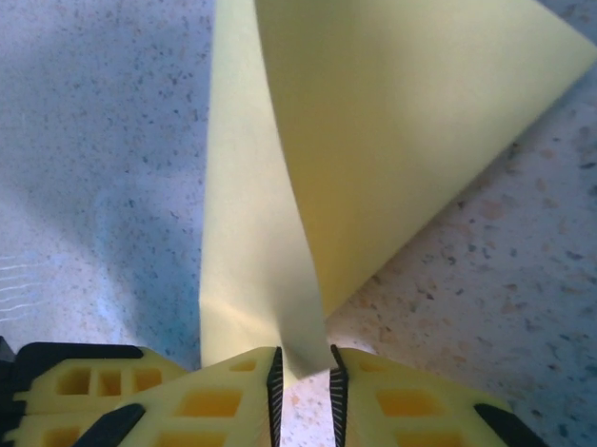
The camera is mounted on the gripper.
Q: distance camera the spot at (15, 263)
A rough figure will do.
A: 37 cm.
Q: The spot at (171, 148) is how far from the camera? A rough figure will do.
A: Around 16 cm.
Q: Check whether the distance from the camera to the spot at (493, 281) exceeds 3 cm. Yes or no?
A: yes
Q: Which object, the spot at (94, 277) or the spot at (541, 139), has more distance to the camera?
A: The spot at (94, 277) is farther.
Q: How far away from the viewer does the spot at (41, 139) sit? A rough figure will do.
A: Depth: 27 cm.
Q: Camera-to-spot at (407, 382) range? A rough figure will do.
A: I'd say 7 cm.
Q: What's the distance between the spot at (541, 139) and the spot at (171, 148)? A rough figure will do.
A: Just about 13 cm.
